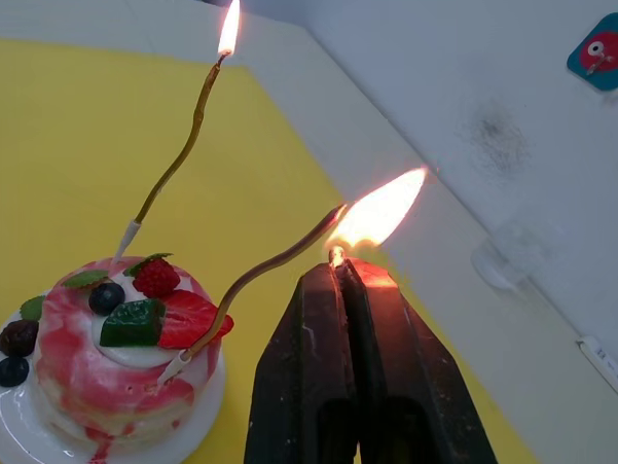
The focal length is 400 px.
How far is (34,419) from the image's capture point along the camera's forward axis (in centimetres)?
18.8

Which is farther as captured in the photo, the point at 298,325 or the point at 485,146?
the point at 485,146

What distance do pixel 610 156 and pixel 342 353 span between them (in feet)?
2.082

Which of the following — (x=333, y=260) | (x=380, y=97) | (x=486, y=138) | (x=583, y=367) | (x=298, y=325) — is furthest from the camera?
(x=380, y=97)

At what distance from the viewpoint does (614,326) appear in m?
0.552

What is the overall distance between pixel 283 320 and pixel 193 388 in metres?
0.132

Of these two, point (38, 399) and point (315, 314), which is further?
point (38, 399)

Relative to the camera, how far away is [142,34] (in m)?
0.526

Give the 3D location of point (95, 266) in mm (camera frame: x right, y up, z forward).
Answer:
(-107, -17, 198)

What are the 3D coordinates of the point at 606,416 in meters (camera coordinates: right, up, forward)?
(0.347, -0.215, 0.468)

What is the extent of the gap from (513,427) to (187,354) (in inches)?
13.74

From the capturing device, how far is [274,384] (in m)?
0.063

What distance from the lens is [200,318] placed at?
0.186 metres

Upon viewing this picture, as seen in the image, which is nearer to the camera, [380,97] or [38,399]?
[38,399]

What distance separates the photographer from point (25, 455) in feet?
0.594

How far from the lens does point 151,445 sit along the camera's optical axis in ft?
0.657

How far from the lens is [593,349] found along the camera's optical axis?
1.767 feet

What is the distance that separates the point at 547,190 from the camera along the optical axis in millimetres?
597

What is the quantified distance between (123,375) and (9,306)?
11.4 centimetres

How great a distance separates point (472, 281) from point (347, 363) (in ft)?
1.646

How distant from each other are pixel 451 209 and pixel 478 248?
0.084 meters

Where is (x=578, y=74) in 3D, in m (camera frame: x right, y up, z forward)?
(0.377, 0.220, 0.557)

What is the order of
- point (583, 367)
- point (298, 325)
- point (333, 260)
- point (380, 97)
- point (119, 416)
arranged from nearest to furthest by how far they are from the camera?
point (298, 325), point (333, 260), point (119, 416), point (583, 367), point (380, 97)
